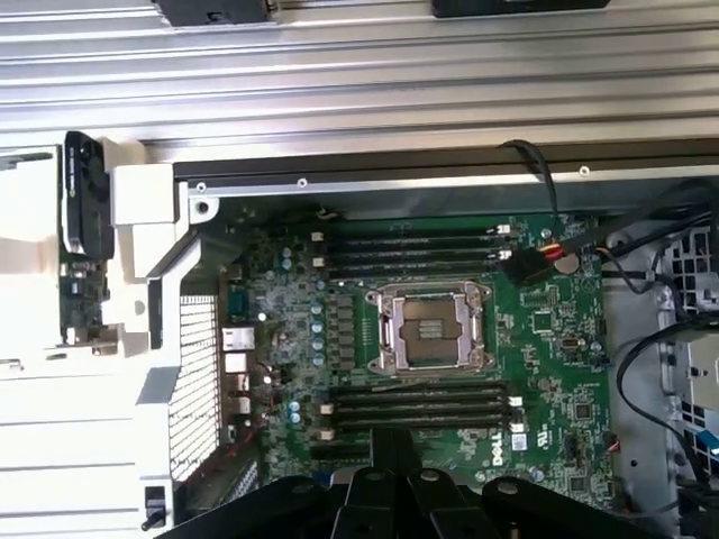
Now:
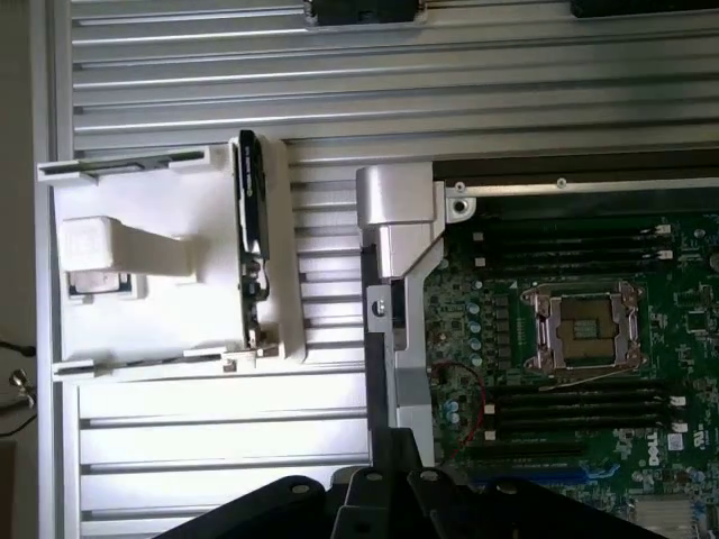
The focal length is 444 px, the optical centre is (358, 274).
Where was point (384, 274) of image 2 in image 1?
[135, 274]
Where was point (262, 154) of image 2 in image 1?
[103, 155]
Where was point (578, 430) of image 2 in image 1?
[422, 431]
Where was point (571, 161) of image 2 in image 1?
[316, 161]
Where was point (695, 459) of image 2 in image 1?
[539, 459]
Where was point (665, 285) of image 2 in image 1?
[512, 286]
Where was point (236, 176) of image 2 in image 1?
[59, 177]
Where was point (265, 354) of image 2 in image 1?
[100, 352]
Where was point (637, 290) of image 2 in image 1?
[483, 290]
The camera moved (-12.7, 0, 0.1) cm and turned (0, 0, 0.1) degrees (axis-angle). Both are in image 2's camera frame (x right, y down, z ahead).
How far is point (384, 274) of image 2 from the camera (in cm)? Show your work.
Match in image 1: (135, 274)
Lens distortion: small
Without the rotation = (135, 274) rotated by (0, 0, -0.1) degrees = (135, 274)
Parallax in x = 135 − 384 = -249 px
Pixels from centre = 135 − 358 = -223 px
Depth = (focal length × move right − pixels from centre × move ahead) / parallax = (444 × (-12.7) − (-223) × 0.1) / (-249) = (-5638.8 − (-22.3)) / (-249) = -5616.5 / (-249) = 22.6 cm
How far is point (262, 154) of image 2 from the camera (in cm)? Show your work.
Match in image 1: (103, 155)
Lens distortion: small
Without the rotation = (103, 155) rotated by (0, 0, -0.1) degrees = (103, 155)
Parallax in x = 103 − 262 = -159 px
Pixels from centre = 103 − 358 = -255 px
Depth = (focal length × move right − pixels from centre × move ahead) / parallax = (444 × (-12.7) − (-255) × 0.1) / (-159) = (-5638.8 − (-25.5)) / (-159) = -5613.3 / (-159) = 35.3 cm
